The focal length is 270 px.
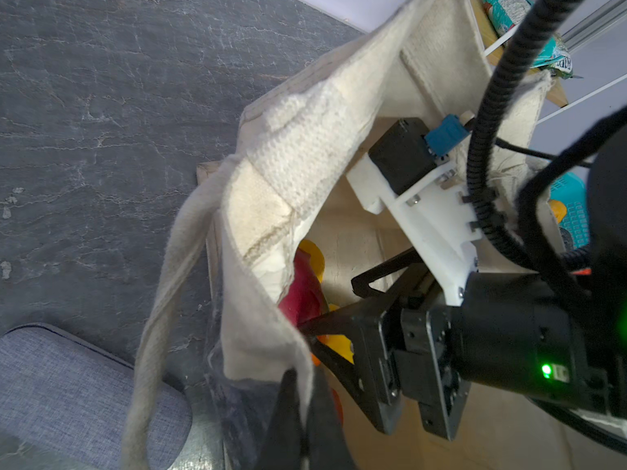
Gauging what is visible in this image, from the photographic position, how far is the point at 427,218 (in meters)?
0.147

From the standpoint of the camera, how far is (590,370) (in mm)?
112

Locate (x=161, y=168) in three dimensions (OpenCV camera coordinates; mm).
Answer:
(-174, -71, 303)

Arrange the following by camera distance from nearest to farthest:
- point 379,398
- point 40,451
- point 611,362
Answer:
point 611,362 → point 379,398 → point 40,451

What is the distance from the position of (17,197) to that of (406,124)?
328 millimetres

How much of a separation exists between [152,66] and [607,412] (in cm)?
46.0

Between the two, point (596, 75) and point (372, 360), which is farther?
point (596, 75)

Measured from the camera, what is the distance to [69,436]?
19.5 centimetres

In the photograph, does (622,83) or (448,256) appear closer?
(448,256)

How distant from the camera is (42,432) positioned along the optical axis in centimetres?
18.9

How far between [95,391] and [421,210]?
0.262 m

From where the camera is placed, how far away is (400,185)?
5.67 inches

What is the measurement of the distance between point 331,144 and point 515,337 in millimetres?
113

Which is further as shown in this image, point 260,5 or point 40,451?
point 260,5

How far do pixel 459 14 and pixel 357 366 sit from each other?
6.56 inches

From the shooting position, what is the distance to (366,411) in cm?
15.0

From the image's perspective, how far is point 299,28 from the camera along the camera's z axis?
48.4 cm

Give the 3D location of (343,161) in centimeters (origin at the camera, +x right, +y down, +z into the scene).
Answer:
(1.1, -2.6, 10.2)

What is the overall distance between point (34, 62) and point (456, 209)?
41.3 centimetres

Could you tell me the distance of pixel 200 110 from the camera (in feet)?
1.133

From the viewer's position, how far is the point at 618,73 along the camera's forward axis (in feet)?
2.111

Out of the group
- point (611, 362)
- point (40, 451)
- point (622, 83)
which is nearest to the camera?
point (611, 362)

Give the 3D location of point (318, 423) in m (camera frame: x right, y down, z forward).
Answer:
(0.001, 0.045, 0.071)
